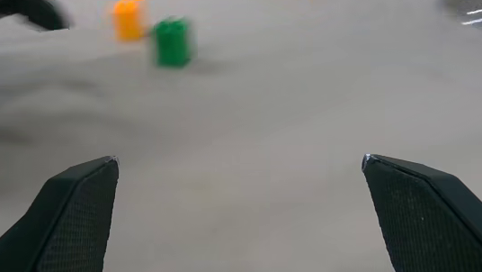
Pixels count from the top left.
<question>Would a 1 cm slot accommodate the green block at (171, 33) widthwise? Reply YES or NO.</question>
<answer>NO</answer>
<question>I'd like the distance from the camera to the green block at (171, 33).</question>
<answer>Roughly 0.331 m from the viewpoint.</answer>
